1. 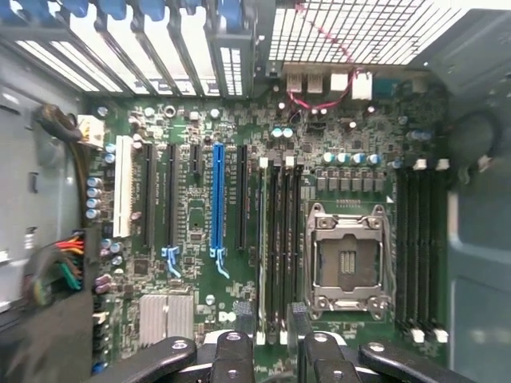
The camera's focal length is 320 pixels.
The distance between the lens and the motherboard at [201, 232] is 278 millimeters.
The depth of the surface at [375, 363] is 94 millimeters.
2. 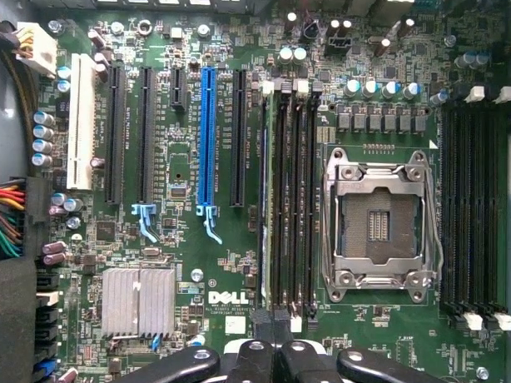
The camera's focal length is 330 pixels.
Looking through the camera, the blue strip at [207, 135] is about 215 millimeters away.
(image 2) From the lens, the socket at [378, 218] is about 220 millimeters away.
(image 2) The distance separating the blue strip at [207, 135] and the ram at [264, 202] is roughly 58 millimeters.
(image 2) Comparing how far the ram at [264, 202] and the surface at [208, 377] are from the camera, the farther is the ram at [264, 202].
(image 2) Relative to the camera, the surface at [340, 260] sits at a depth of 215 millimeters.
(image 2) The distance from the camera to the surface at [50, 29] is 219 millimeters.
